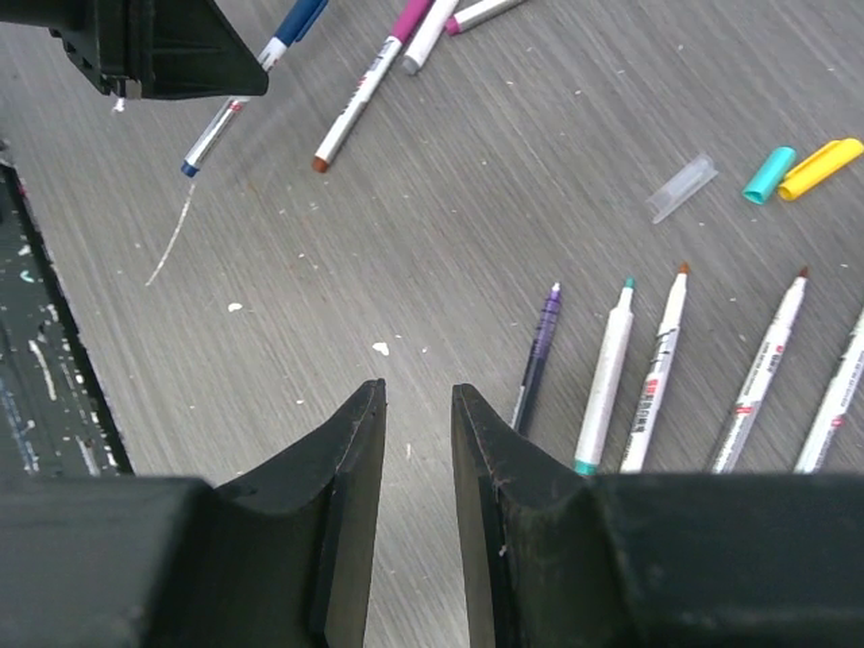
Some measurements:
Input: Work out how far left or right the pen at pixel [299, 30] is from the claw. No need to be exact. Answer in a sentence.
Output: Centering the tool tip on the pen at pixel [299, 30] calls for a sideways translation of 3 inches to the left.
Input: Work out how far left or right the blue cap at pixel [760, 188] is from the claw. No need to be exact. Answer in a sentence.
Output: Centering the tool tip on the blue cap at pixel [760, 188] calls for a sideways translation of 7 inches to the right.
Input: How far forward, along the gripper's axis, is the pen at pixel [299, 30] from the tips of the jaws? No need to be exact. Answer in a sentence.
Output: Counting only the direction the gripper points, the pen at pixel [299, 30] is ahead of the jaw tips by 10 inches.
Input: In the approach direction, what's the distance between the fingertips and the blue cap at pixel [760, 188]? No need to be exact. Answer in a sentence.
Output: The gripper's remaining advance to be level with the blue cap at pixel [760, 188] is 6 inches.
